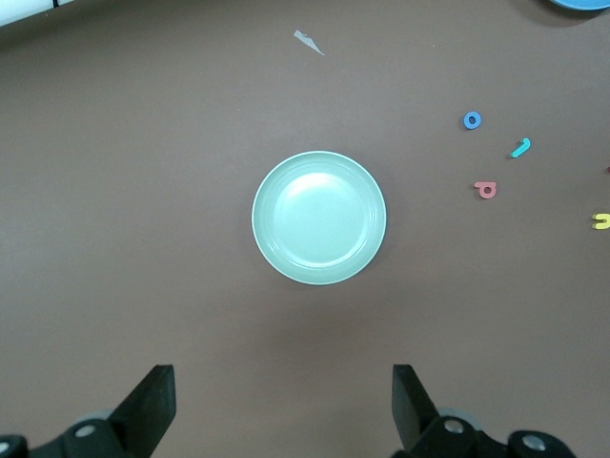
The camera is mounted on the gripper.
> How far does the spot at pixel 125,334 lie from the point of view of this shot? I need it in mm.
It's roughly 593 millimetres from the lens.
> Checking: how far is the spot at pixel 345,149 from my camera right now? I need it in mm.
The depth is 559 millimetres.
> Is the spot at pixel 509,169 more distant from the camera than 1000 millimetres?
no
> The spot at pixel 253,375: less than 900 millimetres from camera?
yes
